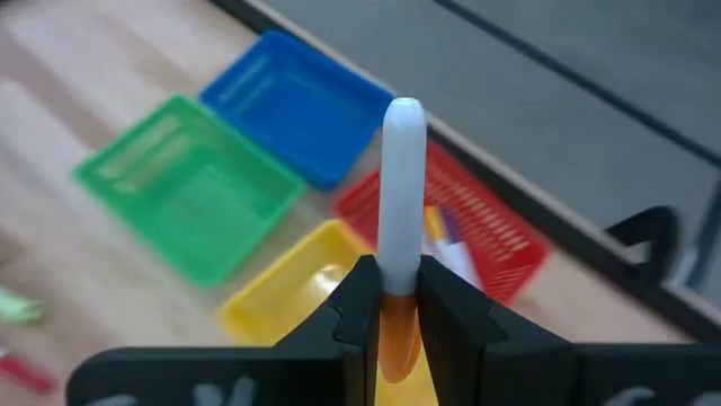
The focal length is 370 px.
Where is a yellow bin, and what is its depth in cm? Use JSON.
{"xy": [268, 308], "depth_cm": 30.5}
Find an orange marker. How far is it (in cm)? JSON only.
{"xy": [403, 122], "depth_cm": 9.4}
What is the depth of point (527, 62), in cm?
161.4
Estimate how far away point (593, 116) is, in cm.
150.7
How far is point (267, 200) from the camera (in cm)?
35.0
